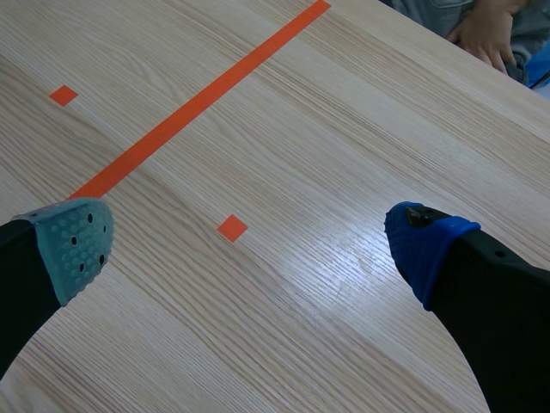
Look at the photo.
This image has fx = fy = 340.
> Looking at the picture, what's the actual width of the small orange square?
Approximately 2.0 cm
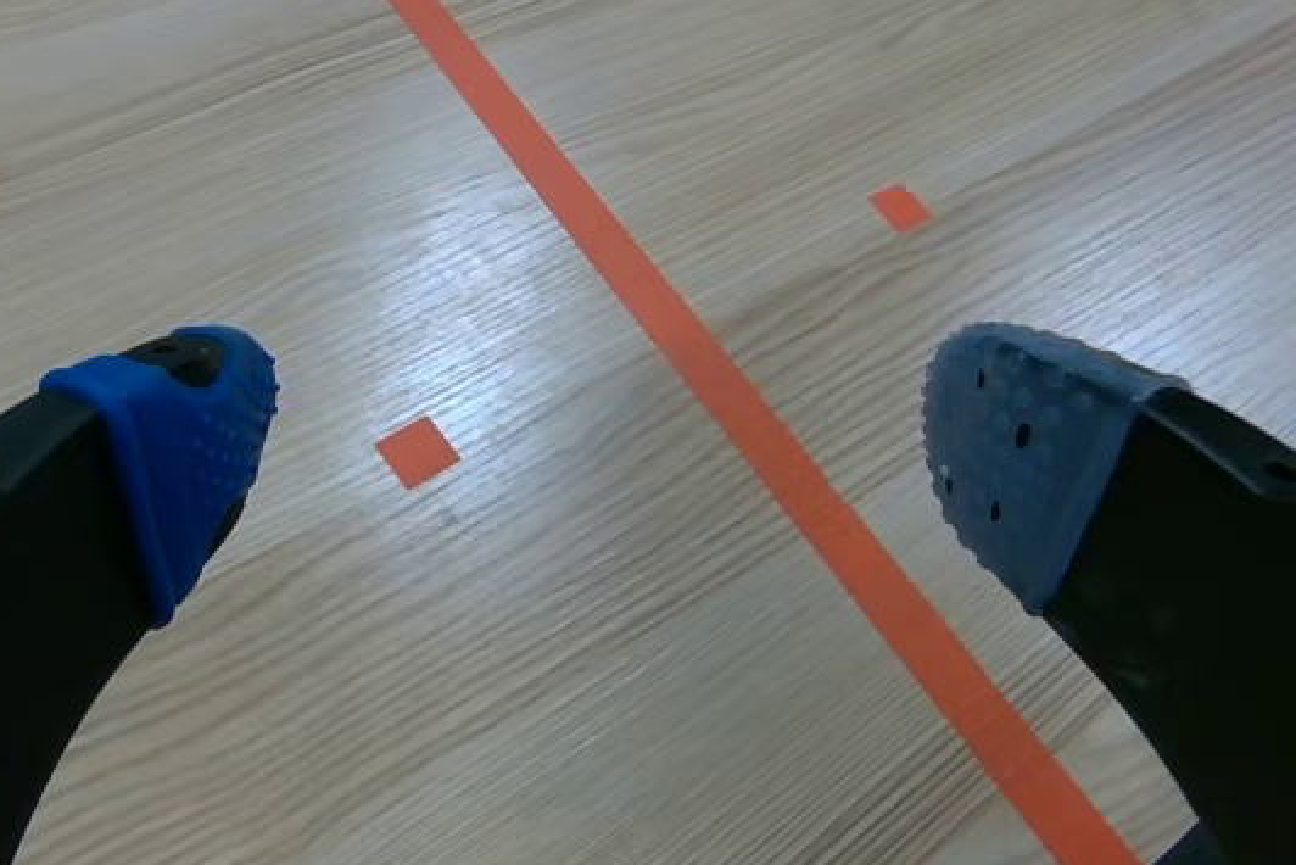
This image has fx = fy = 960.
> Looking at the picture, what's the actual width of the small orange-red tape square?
Approximately 2.0 cm
